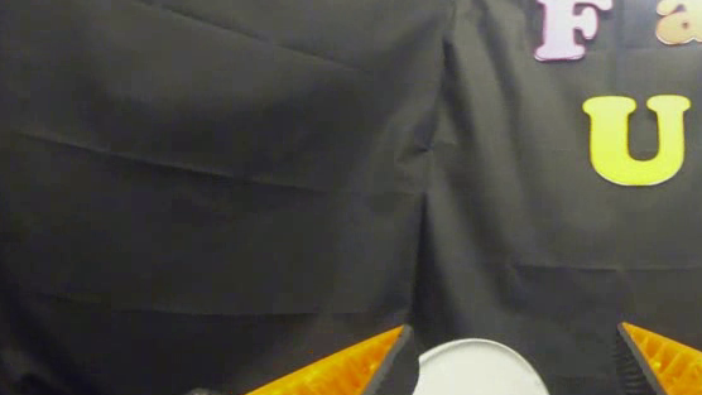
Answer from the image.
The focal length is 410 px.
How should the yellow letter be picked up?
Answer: Gently, by its edges
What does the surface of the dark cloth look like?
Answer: It has creases and folds running across it.
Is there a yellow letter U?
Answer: Yes, there is
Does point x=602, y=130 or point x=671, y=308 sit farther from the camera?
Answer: point x=602, y=130
